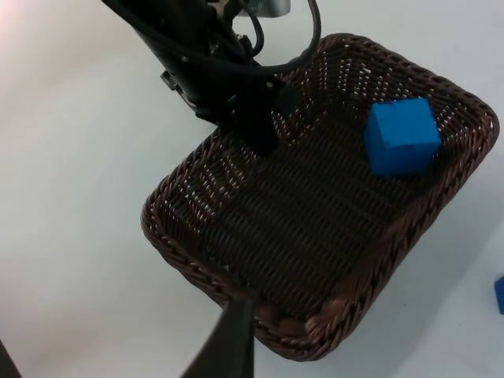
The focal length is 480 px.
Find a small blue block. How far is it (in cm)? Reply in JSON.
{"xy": [499, 285], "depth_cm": 41.4}
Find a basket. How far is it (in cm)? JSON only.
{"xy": [296, 230], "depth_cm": 44.3}
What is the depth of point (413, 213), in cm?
39.3
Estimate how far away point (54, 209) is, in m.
0.47
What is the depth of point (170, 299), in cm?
42.5
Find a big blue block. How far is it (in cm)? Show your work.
Position in the image: (402, 134)
Opposite edges: (365, 142), (439, 132)
Size in pixels = sqrt((439 - 365)^2 + (142 - 132)^2) = 75 px
Physical size ≈ 6.9 cm
Distance from the camera = focal length * physical size / size in pixels = 480 * 6.9 / 75 = 44.2 cm
